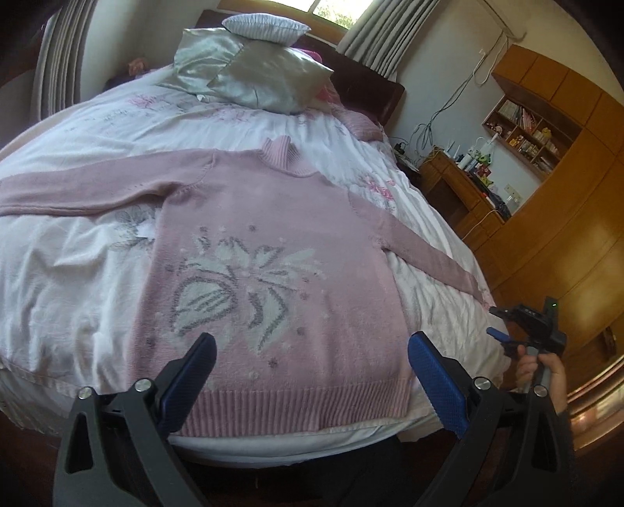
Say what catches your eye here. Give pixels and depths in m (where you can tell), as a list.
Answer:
- big bed (70, 272)
- pink knitted flower-patterned sweater (273, 249): 0.388 m

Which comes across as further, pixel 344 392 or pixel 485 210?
pixel 485 210

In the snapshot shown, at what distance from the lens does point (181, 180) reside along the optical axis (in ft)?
1.232

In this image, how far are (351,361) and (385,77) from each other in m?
2.068

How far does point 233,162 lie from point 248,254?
0.249 m

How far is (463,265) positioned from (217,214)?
2.587 feet

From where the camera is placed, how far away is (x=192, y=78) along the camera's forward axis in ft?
2.207

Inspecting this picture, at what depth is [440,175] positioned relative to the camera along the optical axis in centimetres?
202.2

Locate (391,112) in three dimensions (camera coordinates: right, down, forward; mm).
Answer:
(691, -1314, 1676)

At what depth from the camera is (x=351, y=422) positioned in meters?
0.318

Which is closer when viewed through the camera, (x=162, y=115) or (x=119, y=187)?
(x=119, y=187)

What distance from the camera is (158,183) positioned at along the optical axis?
331mm

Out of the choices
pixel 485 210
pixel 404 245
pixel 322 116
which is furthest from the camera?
pixel 485 210

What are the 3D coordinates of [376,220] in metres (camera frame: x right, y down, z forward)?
(0.167, -0.113, 0.593)

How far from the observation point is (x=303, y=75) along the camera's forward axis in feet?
2.682

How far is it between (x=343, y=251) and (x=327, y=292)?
11.2 cm

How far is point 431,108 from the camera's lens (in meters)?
1.736

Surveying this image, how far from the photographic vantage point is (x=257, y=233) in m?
0.394
